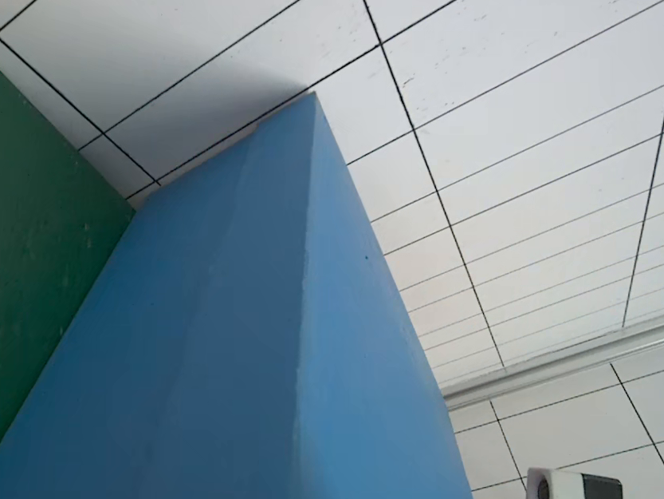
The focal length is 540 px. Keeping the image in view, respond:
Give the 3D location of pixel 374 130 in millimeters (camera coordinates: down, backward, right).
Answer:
(-74, -384, 24)

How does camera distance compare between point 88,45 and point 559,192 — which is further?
point 559,192

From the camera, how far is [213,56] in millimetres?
296

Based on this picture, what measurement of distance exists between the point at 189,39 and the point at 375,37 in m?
0.107

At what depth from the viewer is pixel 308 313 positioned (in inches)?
6.48

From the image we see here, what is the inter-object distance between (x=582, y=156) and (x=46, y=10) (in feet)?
1.334

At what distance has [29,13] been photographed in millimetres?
240

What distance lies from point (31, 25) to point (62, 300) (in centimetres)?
13.0

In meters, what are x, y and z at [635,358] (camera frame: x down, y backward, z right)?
(0.144, -0.855, 0.398)

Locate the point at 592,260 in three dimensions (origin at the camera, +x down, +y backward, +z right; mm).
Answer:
(13, -642, 257)

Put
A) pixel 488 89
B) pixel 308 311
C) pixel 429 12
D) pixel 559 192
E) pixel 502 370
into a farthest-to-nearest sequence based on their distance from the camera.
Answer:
pixel 502 370
pixel 559 192
pixel 488 89
pixel 429 12
pixel 308 311

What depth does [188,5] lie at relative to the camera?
0.881 ft

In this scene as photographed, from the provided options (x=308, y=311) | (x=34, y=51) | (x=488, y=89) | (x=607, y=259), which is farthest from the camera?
(x=607, y=259)

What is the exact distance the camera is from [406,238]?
19.76 inches

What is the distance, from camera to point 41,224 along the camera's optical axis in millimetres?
250

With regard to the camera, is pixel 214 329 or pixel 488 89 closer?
pixel 214 329

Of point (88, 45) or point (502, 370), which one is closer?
point (88, 45)

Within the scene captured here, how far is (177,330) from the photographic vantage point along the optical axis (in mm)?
187

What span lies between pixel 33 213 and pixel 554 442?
0.783 meters

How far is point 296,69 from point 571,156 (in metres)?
0.256

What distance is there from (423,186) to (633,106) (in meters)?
0.147

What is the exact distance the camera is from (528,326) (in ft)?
2.417

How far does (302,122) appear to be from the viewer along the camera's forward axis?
307 millimetres
